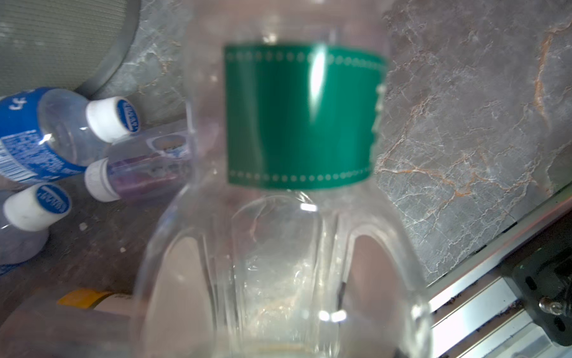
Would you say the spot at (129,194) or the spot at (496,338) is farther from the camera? The spot at (496,338).
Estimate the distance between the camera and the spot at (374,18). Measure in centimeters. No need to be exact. 21cm.
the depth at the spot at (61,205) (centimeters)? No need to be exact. 17cm.
